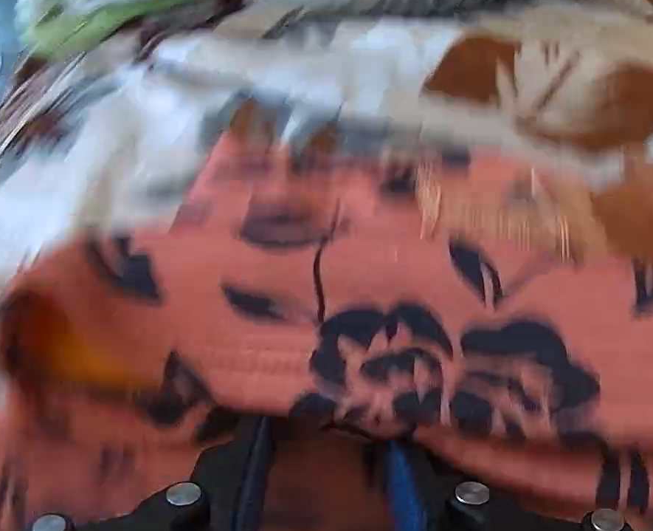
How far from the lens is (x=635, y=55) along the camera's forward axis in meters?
0.193

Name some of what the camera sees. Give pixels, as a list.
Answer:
- orange flowered garment (386, 284)

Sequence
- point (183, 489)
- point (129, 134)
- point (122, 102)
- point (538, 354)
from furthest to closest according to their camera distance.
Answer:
1. point (122, 102)
2. point (129, 134)
3. point (538, 354)
4. point (183, 489)

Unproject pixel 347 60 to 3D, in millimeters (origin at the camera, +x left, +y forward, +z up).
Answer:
(-12, 225, 109)

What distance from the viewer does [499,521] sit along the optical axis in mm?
65

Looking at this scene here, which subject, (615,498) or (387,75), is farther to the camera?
(387,75)

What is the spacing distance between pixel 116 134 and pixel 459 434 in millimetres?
264

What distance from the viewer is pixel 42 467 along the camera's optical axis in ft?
0.419

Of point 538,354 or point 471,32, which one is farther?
point 471,32

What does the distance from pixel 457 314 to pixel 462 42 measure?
16.5 centimetres

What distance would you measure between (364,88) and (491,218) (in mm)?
113

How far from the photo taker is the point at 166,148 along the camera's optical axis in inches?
9.23

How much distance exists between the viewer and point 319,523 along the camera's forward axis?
0.099 meters

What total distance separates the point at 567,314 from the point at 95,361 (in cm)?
12.9

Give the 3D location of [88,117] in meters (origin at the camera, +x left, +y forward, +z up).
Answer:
(0.176, 0.292, 0.112)

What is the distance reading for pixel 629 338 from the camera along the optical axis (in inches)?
3.55

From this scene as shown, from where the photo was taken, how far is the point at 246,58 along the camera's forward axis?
249 millimetres

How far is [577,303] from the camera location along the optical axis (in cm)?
9.9
